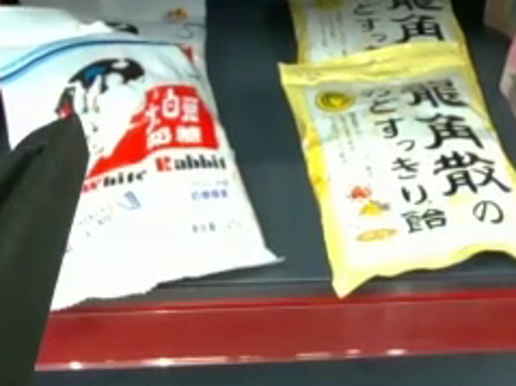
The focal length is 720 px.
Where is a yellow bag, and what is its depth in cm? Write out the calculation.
Pixel: (424, 199)
Endpoints: (315, 189), (500, 143)
Size in pixels = sqrt((500 - 315)^2 + (189 - 143)^2) = 191 px
True size: about 11.2 cm
Depth = focal length * true size / size in pixels = 720 * 11.2 / 191 = 42.2 cm
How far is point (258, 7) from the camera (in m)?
0.54
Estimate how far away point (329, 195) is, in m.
0.39
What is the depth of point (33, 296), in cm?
10.3
